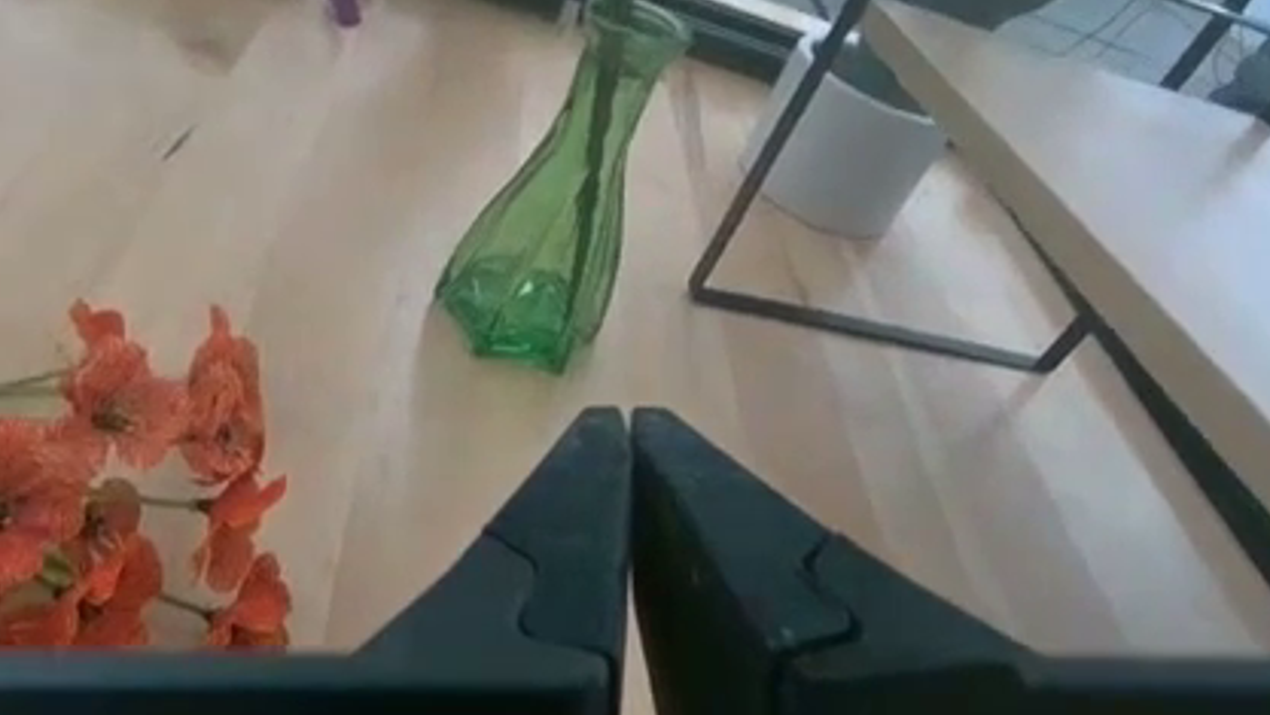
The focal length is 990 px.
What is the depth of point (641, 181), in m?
0.511
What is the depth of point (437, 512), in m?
0.299
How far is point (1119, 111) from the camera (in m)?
0.346
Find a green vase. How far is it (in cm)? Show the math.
Pixel: (525, 284)
Opposite edges: (490, 354), (680, 24)
Size in the image = √((680 − 490)² + (354 − 24)²) = 381 px
Actual size ≈ 13.3 cm
Distance from the camera = focal length × actual size ÷ size in the image = 990 × 13.3 ÷ 381 = 34.6 cm
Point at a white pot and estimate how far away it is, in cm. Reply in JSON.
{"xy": [866, 147], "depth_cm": 50.6}
